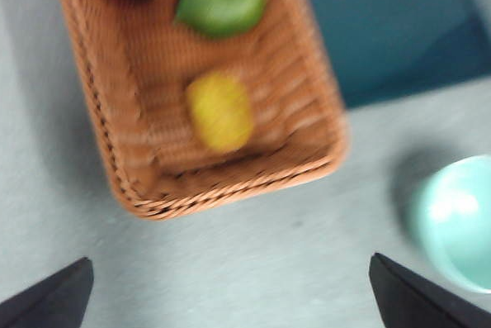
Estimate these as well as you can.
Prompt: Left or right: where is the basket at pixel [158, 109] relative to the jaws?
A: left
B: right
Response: A

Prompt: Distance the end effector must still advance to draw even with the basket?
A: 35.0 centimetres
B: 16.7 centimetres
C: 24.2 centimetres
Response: C

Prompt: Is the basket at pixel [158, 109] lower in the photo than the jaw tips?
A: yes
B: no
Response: B

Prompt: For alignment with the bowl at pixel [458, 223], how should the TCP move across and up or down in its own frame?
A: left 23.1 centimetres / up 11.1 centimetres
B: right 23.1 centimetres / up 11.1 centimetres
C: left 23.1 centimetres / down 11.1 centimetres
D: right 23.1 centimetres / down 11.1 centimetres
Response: D

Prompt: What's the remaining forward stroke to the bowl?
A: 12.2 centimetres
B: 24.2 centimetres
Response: B

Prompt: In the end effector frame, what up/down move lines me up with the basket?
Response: up 0.7 centimetres

